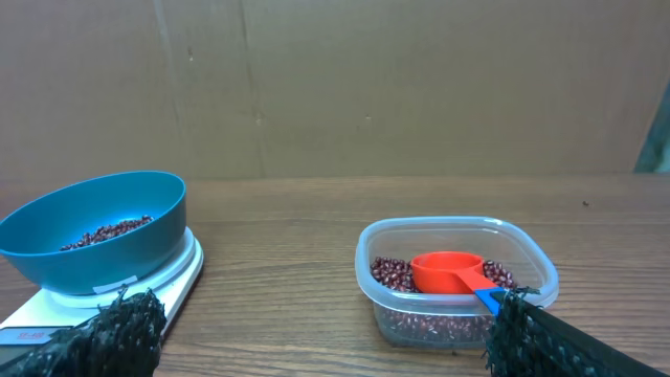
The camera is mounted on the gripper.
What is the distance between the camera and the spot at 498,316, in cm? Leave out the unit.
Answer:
9.5
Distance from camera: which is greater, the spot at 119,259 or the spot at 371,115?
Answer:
spot at 371,115
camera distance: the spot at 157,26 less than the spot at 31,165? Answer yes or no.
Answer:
yes
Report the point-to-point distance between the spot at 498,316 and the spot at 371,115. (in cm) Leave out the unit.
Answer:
51.4
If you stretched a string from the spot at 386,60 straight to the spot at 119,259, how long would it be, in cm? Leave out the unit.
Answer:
45.5
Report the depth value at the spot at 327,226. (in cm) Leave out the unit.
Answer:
48.3
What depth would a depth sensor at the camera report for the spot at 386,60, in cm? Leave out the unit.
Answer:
54.3
